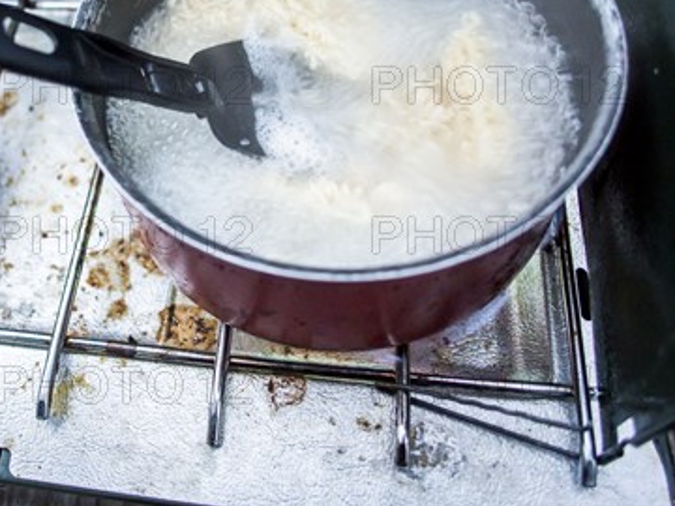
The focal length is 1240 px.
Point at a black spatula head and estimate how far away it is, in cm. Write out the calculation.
Pixel: (231, 96)
Edge pixels: (220, 45), (248, 154)
Size in pixels = sqrt((248 - 220)^2 + (154 - 45)^2) = 113 px
True size: about 4.0 cm
Depth = focal length * true size / size in pixels = 1240 * 4.0 / 113 = 43.9 cm
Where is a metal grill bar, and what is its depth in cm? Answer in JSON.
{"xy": [240, 364], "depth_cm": 44.0}
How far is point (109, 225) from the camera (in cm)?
49.0
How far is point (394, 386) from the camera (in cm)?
42.5
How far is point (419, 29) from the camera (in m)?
0.471
